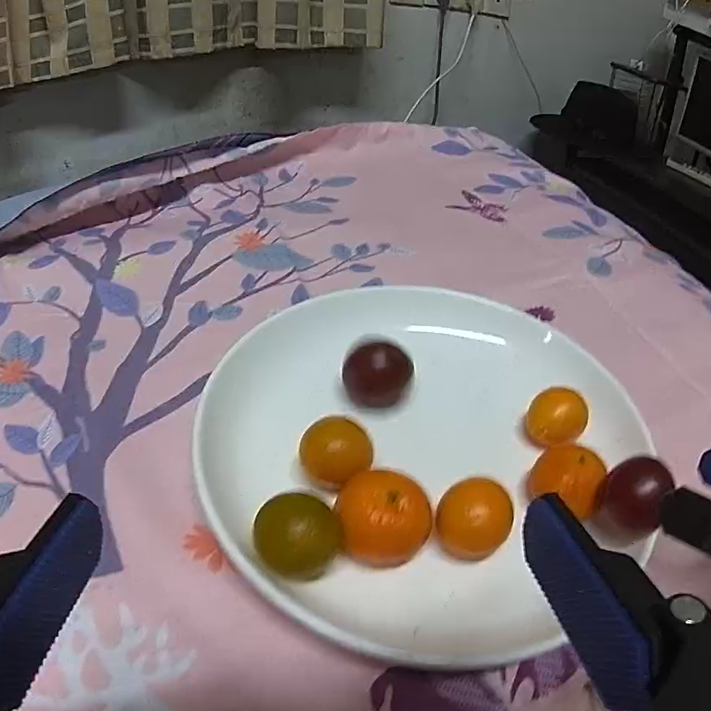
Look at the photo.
Pushing the orange @ (382, 507) to the white plate @ (481, 358) moves it, in depth from the camera, farther
Toward the white plate @ (481, 358), the orange @ (382, 507) must move in the image in this vertical direction: up.
